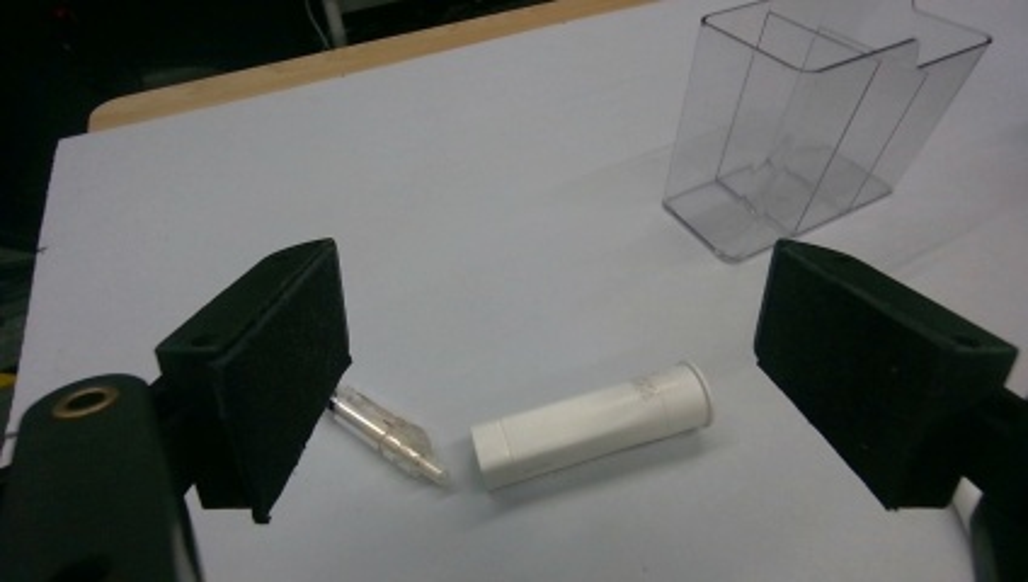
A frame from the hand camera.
Width across the short white tube at column 529, row 442, please. Measure in centimeters. Roughly is fine. Number only.

2

How far away does the short white tube at column 529, row 442 sit from the point where this was shot (centimeters)? Roughly is fine. Number only.

19

What does the short white tube at column 529, row 442 measure lengthwise (centimeters)? Roughly is fine. Number only.

9

